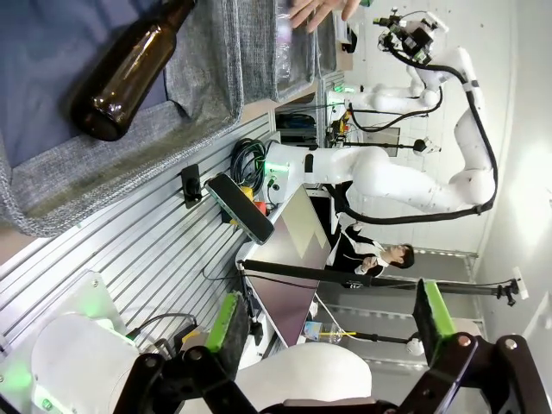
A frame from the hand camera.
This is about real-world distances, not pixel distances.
From the point at [486, 360] to the point at [466, 311] it is 3463 mm.
Between the point at [467, 268] and the point at [466, 311], the one that comes first in depth is the point at [466, 311].
distance from the point at [365, 64] to the point at [175, 43] is roughly 3038 mm
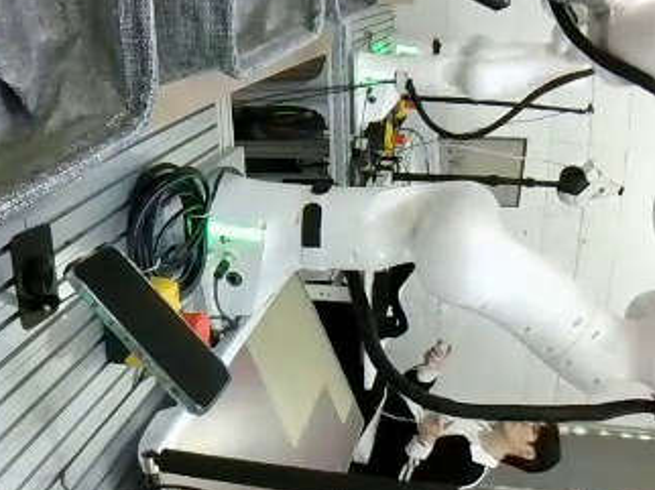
From the point at [428, 135] to the point at [316, 129] it is 394 mm.
Between the point at [517, 27] and the point at [428, 135], the one that comes first in depth is the point at [428, 135].
distance from the point at [611, 472] to the point at [13, 49] is roughly 3671 mm
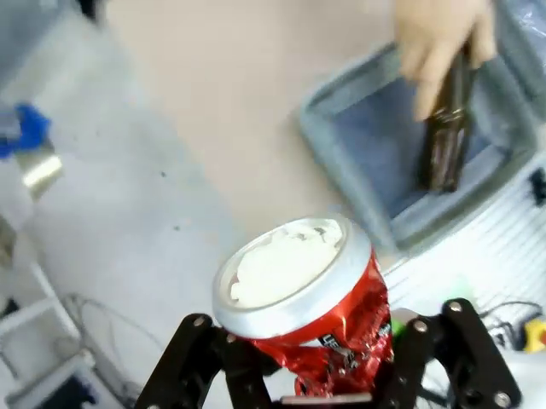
From the point at [375, 26] to the point at [130, 46] it is 365 mm.
Between the point at [130, 46] and the point at [113, 342], the one that comes first in depth is the point at [130, 46].
distance from the point at [113, 342] to the point at [145, 179] is roughly 845 mm
